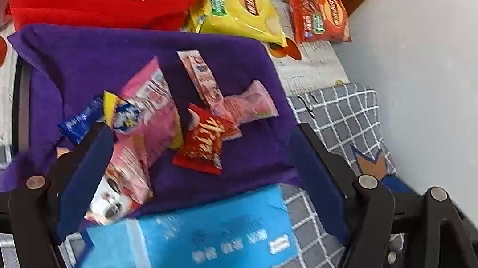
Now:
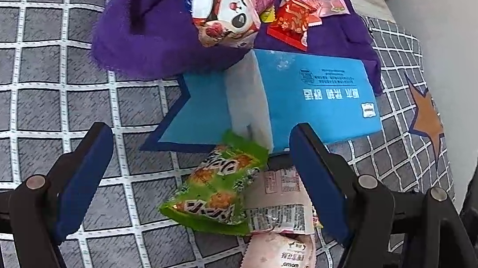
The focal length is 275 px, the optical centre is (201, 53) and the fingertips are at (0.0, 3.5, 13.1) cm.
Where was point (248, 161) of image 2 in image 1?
out of view
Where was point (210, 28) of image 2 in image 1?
[86, 219]
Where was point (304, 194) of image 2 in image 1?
out of view
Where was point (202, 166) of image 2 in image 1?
out of view
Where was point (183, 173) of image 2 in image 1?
out of view
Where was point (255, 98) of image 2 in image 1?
[145, 266]
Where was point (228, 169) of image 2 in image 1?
out of view
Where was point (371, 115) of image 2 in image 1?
[283, 248]
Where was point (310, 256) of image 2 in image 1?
out of view
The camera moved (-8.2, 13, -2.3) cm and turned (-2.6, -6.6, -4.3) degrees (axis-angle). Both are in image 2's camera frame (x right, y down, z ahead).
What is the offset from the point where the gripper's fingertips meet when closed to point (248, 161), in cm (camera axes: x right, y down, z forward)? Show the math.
Same point in image 1: out of view, so can't triangulate
Estimated depth ~ 17.7 cm
Right of the camera ~ 3.3 cm
Down from the camera ~ 7.4 cm
From the fingertips = (right, down, depth) - fingertips = (3.3, 7.4, 17.7) - (0.0, 3.5, 13.1) = (3.3, 3.9, 4.6) cm
Between the fingers? no
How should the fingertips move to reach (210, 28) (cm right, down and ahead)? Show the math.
Same point in image 1: (86, 219)
Lens distortion: too large to triangulate
Estimated depth ~ 20.4 cm
Right of the camera = (x - centre x) * depth / focal length = (210 - 201) * 20.4 / 275 = 0.7 cm
Down from the camera = (y - centre y) * depth / focal length = (28 - 53) * 20.4 / 275 = -1.9 cm
From the fingertips = (right, down, depth) - fingertips = (0.7, -1.9, 20.4) - (0.0, 3.5, 13.1) = (0.7, -5.4, 7.3) cm
Between the fingers? no
